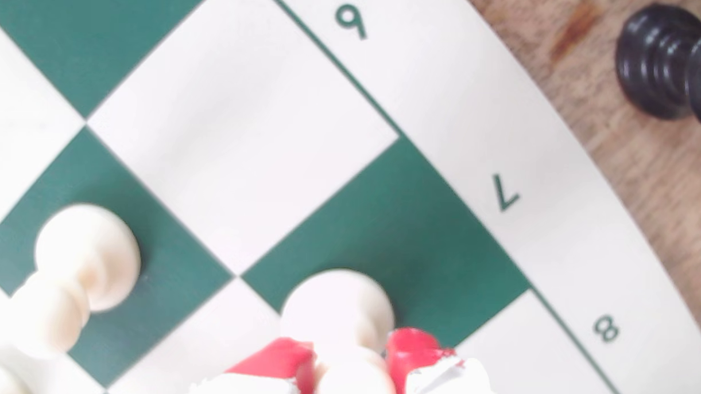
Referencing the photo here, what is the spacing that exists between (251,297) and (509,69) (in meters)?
0.058

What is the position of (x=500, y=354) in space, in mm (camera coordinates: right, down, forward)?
(28, 29, 125)

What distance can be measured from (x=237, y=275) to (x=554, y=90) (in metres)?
0.062

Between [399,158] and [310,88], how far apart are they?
0.059ft

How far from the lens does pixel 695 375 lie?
130 millimetres

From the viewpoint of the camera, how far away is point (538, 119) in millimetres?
113

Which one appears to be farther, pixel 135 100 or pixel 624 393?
pixel 624 393

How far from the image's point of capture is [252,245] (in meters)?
0.117

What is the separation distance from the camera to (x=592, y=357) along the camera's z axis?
12.7cm

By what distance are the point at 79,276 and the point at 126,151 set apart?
0.022 m

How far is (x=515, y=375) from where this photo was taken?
127mm

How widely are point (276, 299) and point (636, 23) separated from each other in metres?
0.078

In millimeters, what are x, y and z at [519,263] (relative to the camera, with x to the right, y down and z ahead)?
(29, 11, 120)

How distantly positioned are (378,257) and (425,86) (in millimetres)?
30

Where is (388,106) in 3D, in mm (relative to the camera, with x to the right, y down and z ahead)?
(6, -14, 111)

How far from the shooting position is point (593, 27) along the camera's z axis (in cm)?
11.0

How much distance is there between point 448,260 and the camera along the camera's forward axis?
0.391 feet

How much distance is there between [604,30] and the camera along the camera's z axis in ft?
0.362

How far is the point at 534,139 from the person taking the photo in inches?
4.47
